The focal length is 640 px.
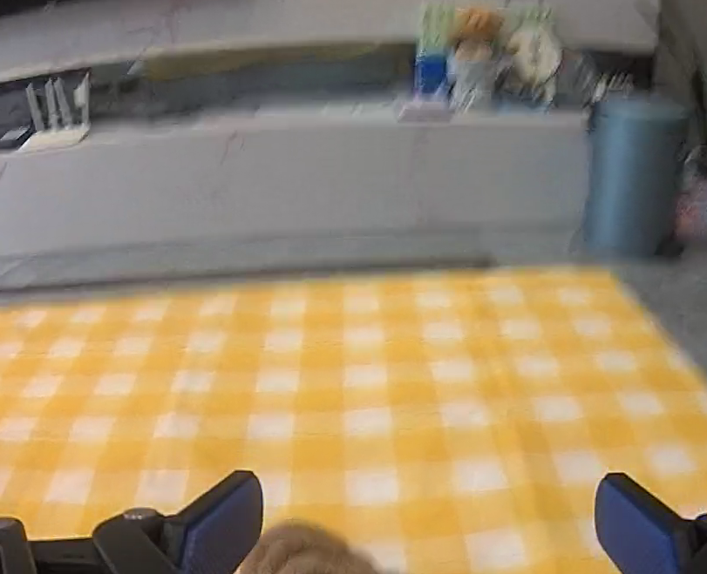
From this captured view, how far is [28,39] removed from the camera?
169.4 cm

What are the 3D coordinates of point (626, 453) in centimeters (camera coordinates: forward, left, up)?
(36.0, -16.3, -10.0)

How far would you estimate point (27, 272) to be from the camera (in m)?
1.63

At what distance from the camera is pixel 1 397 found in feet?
1.45

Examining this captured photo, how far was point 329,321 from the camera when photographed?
0.52 metres

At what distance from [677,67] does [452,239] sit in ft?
3.12

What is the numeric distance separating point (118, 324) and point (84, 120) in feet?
4.72

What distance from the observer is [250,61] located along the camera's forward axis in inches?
70.17

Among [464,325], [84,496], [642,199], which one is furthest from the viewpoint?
[642,199]

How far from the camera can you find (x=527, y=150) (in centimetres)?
164.1

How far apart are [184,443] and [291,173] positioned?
1.33 m

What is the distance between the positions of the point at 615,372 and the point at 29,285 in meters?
1.54

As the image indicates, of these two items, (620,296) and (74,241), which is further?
(74,241)

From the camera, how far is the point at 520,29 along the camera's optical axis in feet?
5.60

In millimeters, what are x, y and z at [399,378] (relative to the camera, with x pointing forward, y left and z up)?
(446, -31, -63)

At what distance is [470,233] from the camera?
170.6 centimetres

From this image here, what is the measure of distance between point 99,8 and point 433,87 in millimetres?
1002

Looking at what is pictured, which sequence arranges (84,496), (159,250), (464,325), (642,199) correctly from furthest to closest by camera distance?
(159,250), (642,199), (464,325), (84,496)

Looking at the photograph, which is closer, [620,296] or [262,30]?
[620,296]

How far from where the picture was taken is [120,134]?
5.367 ft

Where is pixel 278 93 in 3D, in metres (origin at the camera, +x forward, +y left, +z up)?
(1.833, 0.225, 0.560)

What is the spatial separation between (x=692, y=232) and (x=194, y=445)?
159.8 centimetres
